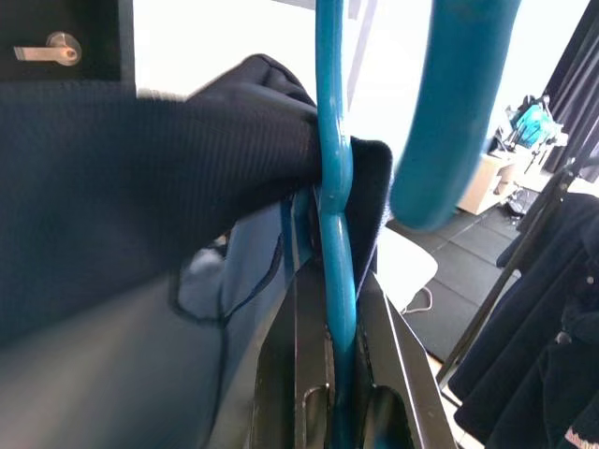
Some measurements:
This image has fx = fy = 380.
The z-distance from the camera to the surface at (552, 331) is 0.680 m.
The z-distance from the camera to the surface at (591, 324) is 0.632 m.
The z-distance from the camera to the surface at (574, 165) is 0.632 m.
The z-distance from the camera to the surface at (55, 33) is 0.697 m.
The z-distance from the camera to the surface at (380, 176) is 0.079 m.
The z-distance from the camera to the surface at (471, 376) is 0.797 m.
